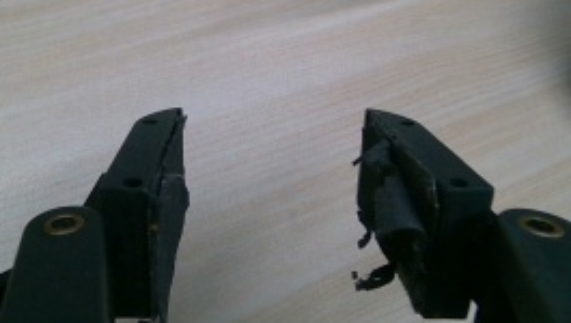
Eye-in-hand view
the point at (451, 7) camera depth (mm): 209
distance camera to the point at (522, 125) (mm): 188
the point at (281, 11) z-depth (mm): 180
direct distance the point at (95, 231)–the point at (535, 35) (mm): 213
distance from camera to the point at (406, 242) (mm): 86
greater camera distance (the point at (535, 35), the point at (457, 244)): point at (535, 35)
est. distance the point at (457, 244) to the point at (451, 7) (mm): 159
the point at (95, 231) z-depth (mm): 67
